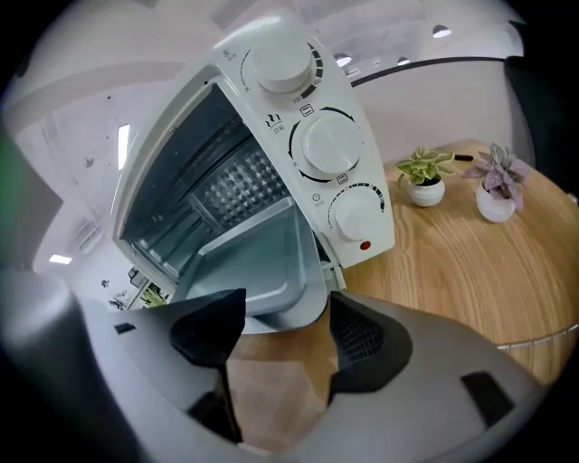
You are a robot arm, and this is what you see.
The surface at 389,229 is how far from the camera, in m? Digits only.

0.122

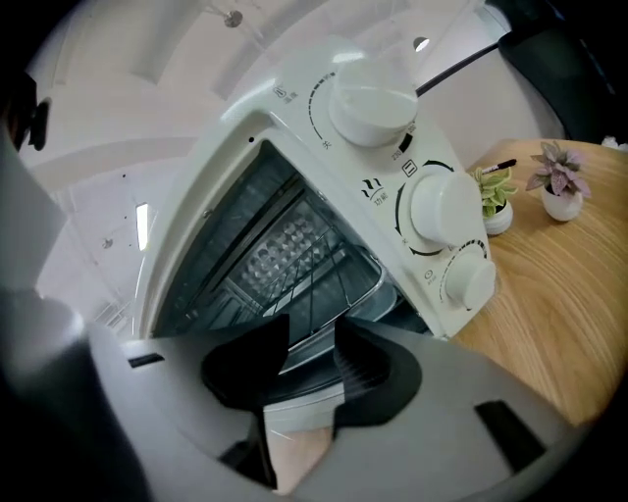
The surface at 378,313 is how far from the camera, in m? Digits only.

0.123

